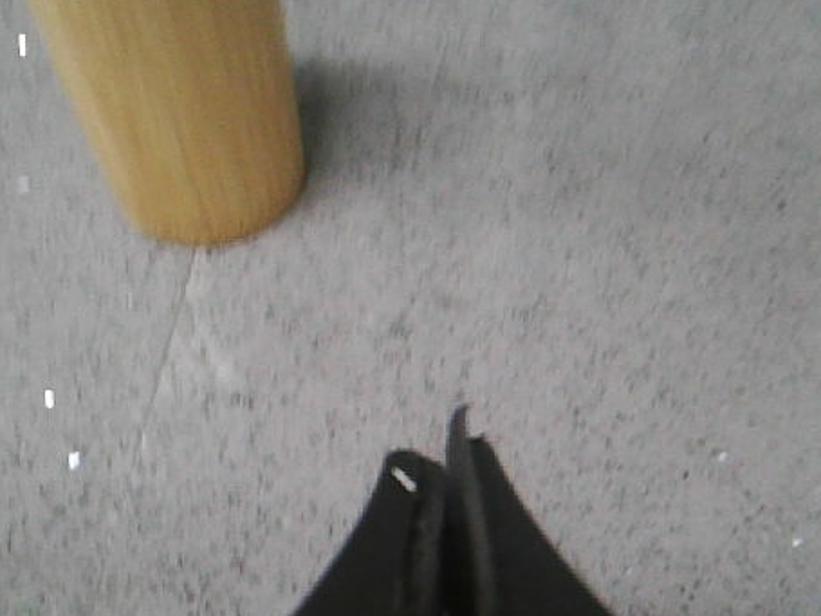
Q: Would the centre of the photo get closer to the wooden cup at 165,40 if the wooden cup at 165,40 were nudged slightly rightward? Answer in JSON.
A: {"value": "yes"}
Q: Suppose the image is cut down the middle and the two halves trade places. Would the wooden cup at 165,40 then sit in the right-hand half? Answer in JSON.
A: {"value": "yes"}
